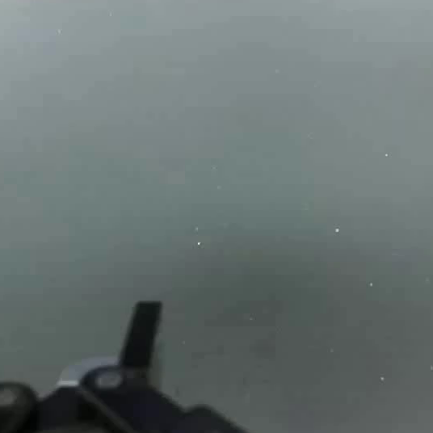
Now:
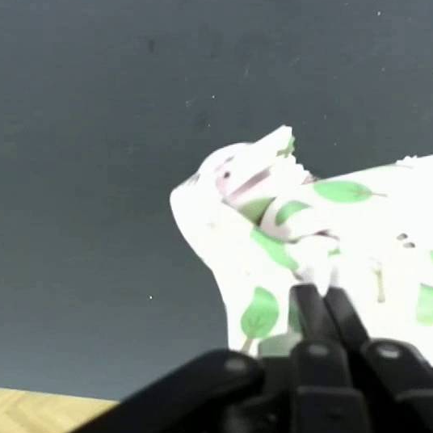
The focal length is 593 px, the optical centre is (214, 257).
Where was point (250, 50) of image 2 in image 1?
[249, 384]
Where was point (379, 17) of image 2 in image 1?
[334, 351]
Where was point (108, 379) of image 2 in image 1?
out of view
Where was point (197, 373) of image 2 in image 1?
on the gripper
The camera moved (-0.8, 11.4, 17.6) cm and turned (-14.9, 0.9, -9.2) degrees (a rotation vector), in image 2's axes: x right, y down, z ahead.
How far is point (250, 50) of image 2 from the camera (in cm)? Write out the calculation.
Same point in image 1: (249, 384)
Lens distortion: small
Without the rotation = (249, 384) rotated by (14.9, -0.9, 9.2) degrees = (231, 232)
Parallax in y = 232 − 50 = 182 px
Pixels from centre = 232 − 257 = -25 px
Depth = (focal length × move down − pixels from centre × move ahead) / parallax = (593 × 11.4 − (-25) × 17.6) / 182 = (6760.2 − (-440)) / 182 = 7200.2 / 182 = 39.6 cm
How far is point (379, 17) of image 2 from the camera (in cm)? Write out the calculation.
Same point in image 1: (334, 351)
Lens distortion: small
Without the rotation = (334, 351) rotated by (14.9, -0.9, 9.2) degrees = (319, 213)
Parallax in y = 213 − 17 = 196 px
Pixels from centre = 213 − 257 = -44 px
Depth = (focal length × move down − pixels from centre × move ahead) / parallax = (593 × 11.4 − (-44) × 17.6) / 196 = (6760.2 − (-774.4)) / 196 = 7534.6 / 196 = 38.4 cm
